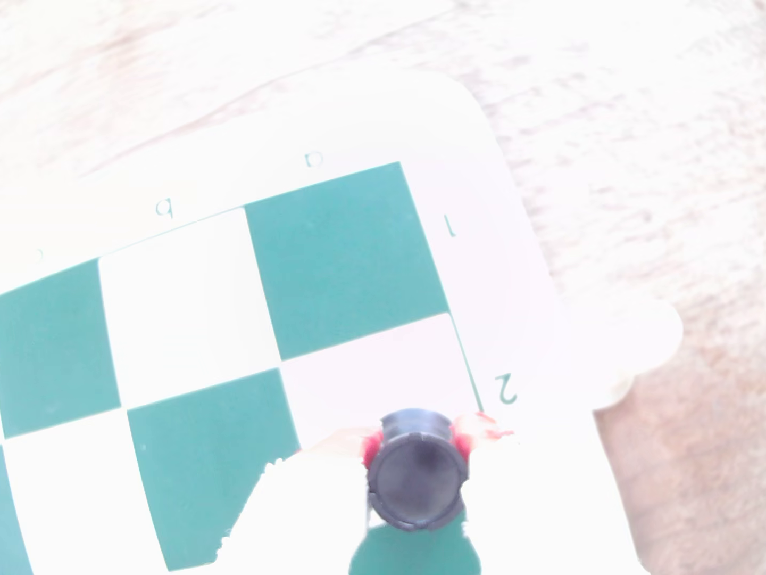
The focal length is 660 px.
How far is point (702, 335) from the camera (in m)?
0.14
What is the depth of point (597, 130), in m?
0.15
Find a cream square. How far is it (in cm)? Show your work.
Pixel: (382, 370)
Opposite edges: (291, 410), (463, 360)
Size in the image = √((463 − 291)² + (410 − 360)²) = 179 px
Physical size ≈ 3.7 cm
Distance = focal length × physical size / size in the image = 660 × 3.7 / 179 = 13.6 cm
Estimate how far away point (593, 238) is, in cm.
14.3
